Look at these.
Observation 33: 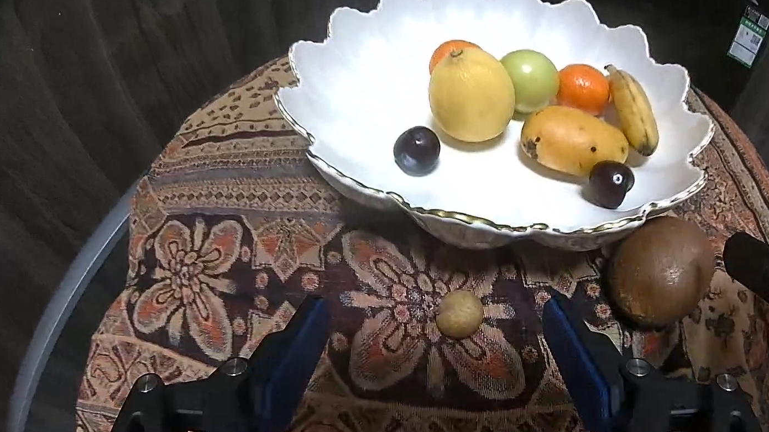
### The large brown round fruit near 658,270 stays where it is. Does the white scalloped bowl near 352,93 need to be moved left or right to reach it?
Right.

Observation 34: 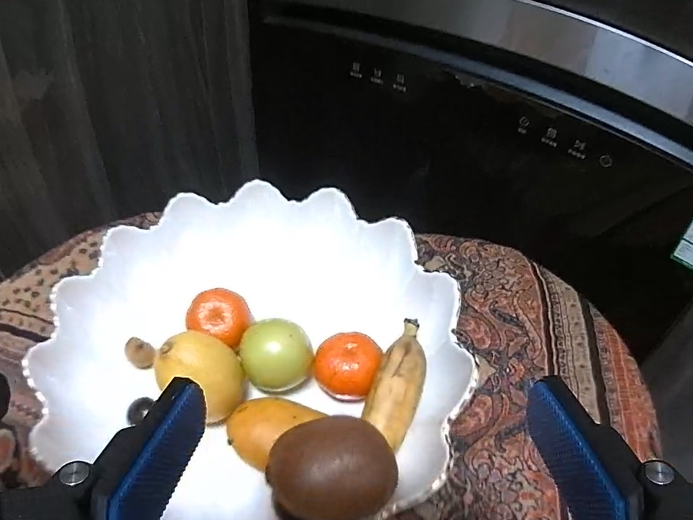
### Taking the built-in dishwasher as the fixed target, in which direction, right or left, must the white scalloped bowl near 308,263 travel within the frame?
Right.

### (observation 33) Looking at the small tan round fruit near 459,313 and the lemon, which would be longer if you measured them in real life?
The lemon.

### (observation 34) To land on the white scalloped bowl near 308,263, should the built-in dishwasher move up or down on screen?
Down.

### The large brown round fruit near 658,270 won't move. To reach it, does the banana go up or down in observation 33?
Down.

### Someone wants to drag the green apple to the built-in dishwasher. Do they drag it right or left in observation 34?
Right.

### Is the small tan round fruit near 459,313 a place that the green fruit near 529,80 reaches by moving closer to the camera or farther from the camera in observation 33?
Closer.

